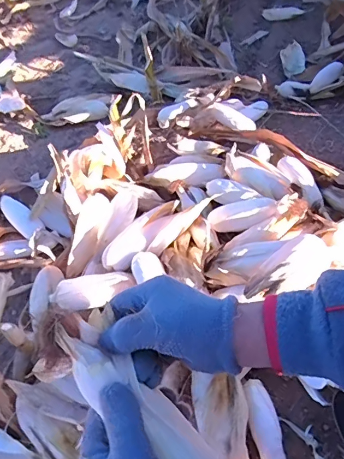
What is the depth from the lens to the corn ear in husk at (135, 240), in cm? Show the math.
Edge pixels: (172, 200), (106, 269)
Physical span across the view ~ 20.8 cm
Apparent span = sqrt((172 - 106)**2 + (269 - 200)**2) = 95 px
Focal length ~ 410 px
Depth = focal length * physical span / apparent span = 410 * 20.8 / 95 = 89.8 cm
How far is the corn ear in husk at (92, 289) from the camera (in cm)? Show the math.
Edge pixels: (50, 299), (135, 283)
Physical span across the view ~ 17.5 cm
Apparent span = sqrt((135 - 50)**2 + (299 - 283)**2) = 86 px
Depth = focal length * physical span / apparent span = 410 * 17.5 / 86 = 83.4 cm
